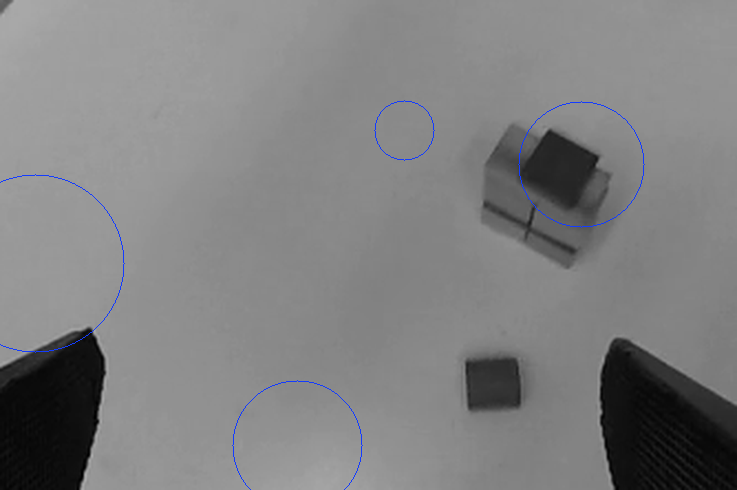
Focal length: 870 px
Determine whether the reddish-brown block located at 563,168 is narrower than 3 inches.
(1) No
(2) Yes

(2) Yes

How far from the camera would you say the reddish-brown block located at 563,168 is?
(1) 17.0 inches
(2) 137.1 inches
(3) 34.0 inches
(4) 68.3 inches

(1) 17.0 inches

